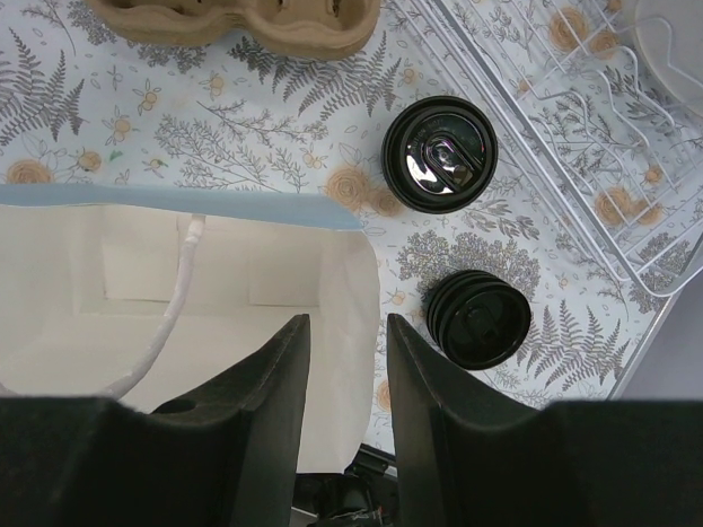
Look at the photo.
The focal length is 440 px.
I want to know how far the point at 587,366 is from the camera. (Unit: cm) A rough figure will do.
49 cm

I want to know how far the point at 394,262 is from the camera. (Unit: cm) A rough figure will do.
45 cm

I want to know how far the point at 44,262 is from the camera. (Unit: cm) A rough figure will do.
32 cm

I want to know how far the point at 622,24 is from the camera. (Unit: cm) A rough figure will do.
43 cm

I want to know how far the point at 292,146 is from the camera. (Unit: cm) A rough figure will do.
42 cm

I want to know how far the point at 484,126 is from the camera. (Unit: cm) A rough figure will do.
34 cm

